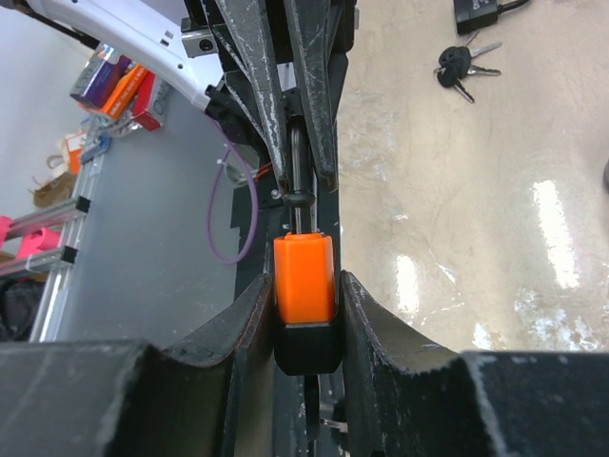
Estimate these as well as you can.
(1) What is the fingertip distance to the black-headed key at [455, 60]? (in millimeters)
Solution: 417 millimeters
